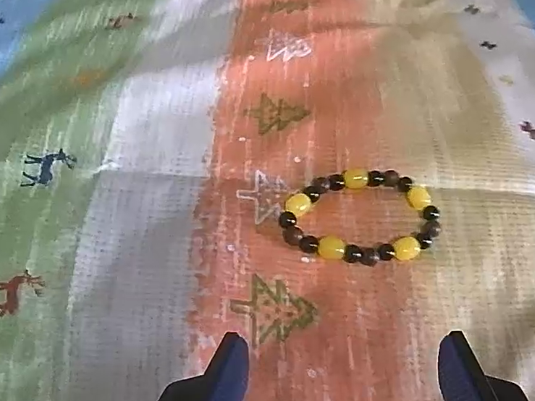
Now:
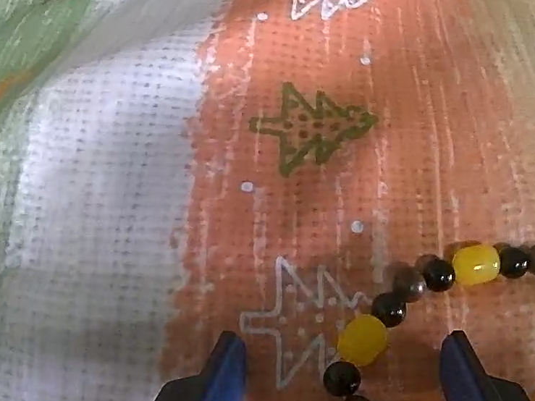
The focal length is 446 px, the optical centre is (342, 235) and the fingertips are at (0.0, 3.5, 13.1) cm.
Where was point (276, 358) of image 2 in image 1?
[255, 210]
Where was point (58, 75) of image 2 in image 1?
[134, 75]
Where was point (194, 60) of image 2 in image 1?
[214, 77]
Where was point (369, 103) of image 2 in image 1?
[306, 104]
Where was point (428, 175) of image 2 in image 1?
[334, 139]
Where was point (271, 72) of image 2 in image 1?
[255, 87]
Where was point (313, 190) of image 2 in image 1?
[275, 142]
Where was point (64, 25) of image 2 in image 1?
[124, 47]
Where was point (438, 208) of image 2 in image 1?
[338, 154]
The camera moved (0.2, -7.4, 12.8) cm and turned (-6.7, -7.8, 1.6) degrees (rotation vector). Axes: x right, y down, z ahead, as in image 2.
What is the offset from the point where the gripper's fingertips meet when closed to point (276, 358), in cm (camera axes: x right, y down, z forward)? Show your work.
Match in image 1: (255, 210)
Lens distortion: small
Corrected for the turn = (255, 210) rotated by (6.7, 7.8, -1.6) degrees = (315, 160)
Parallax in y = 160 − 358 = -198 px
Pixels from centre = 160 − 235 = -75 px
Depth = (focal length × move down − pixels from centre × move ahead) ÷ parallax = (446 × (-7.4) − (-75) × 12.8) ÷ (-198) = (-3300.4 − (-960)) ÷ (-198) = -2340.4 ÷ (-198) = 11.8 cm
Right of the camera ≈ -1.8 cm
Down from the camera ≈ 3.4 cm
Offset = (right, down, depth) − fingertips = (-1.8, 3.4, 11.8) − (0.0, 3.5, 13.1) = (-1.8, -0.1, -1.3) cm
Would closing now pinch that exact spot? yes
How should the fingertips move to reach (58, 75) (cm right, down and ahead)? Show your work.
Match in image 1: (134, 75)
Lens distortion: too large to triangulate
Estimated depth ≈ 14.9 cm
Right of the camera ≈ -11.8 cm
Down from the camera ≈ -6.6 cm
Offset = (right, down, depth) − fingertips = (-11.8, -6.6, 14.9) − (0.0, 3.5, 13.1) = (-11.8, -10.1, 1.8) cm
Would closing now pinch that exact spot? no
